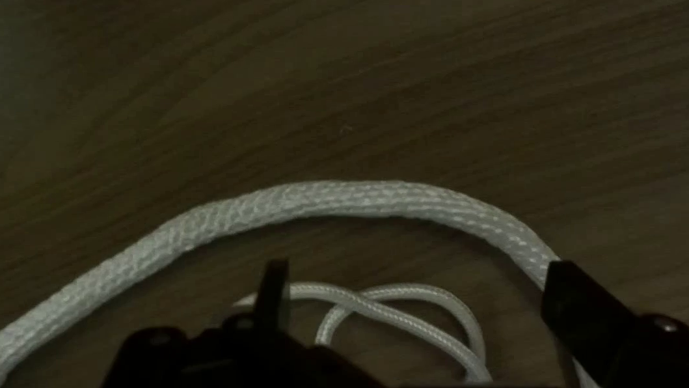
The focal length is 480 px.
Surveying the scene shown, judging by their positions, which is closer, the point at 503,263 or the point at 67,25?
the point at 67,25

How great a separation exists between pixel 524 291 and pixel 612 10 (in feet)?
0.369

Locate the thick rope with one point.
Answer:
[352, 199]

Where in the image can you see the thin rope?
[410, 322]

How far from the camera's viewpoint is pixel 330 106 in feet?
0.596

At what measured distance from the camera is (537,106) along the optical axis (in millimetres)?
187

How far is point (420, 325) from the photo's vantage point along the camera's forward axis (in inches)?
7.60

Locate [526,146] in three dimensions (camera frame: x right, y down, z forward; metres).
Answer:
(0.071, -0.018, 0.189)

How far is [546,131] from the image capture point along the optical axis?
0.188 m

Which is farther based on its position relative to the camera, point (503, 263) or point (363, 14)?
point (503, 263)

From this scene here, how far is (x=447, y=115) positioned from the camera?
0.185m

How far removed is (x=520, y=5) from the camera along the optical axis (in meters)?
0.180

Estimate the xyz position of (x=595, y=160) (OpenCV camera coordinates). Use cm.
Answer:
(9.9, -1.3, 19.2)

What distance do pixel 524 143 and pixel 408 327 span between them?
86 millimetres

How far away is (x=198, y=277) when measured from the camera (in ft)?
0.624

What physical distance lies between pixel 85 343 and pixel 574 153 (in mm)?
212

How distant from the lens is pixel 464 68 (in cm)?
18.2

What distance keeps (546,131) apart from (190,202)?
0.463ft
